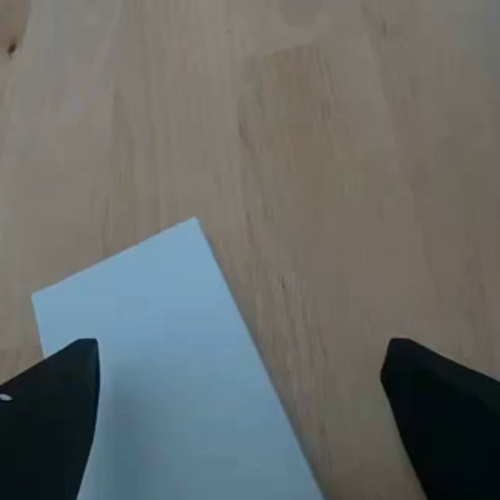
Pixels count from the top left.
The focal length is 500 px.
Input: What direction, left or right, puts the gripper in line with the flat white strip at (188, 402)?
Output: Left
